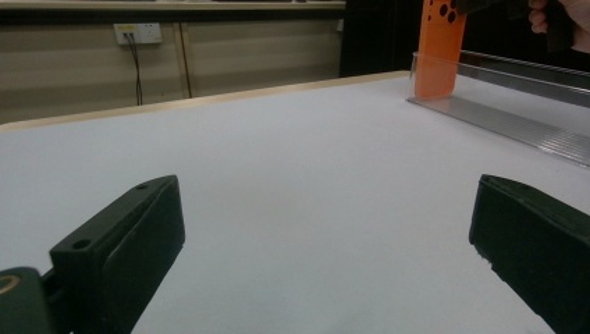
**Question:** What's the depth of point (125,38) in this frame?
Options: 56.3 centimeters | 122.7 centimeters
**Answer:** 122.7 centimeters

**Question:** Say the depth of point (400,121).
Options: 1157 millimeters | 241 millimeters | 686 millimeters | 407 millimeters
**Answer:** 407 millimeters

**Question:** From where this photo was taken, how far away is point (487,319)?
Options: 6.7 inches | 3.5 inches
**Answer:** 6.7 inches

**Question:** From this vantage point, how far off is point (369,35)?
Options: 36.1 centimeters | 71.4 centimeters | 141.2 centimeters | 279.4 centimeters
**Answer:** 141.2 centimeters

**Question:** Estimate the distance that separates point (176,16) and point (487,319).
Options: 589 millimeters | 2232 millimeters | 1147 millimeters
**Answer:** 1147 millimeters

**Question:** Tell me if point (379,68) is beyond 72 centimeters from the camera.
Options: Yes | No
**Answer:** Yes

